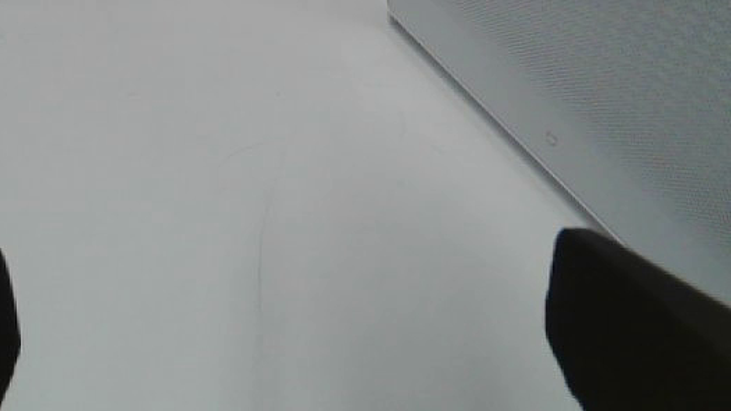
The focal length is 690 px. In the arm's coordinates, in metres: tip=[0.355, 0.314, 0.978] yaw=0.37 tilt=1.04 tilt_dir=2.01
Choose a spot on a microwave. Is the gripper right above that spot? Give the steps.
Microwave: pixel (564, 13)
Spot straight below the gripper: below the image
Error right in the image ≈ 0.136 m
Error up in the image ≈ 0.225 m
Image right, in the arm's axes = (cos(yaw), sin(yaw)) = (cos(0.37), sin(0.37)) = (0.932, 0.362)
Image up, in the arm's axes = (-sin(yaw), cos(yaw)) = (-0.362, 0.932)
Move = error right · image right + error up · image up = 0.136 · (0.932, 0.362) + 0.225 · (-0.362, 0.932) = (0.045, 0.259) m
New position = tip + move = (0.355, 0.314) + (0.045, 0.259) = (0.400, 0.573) m
Length of the move = √(0.045² + 0.259²) = 0.263 m
Lined up (within 0.02 m)? 0.263 ≥ 0.02, so no
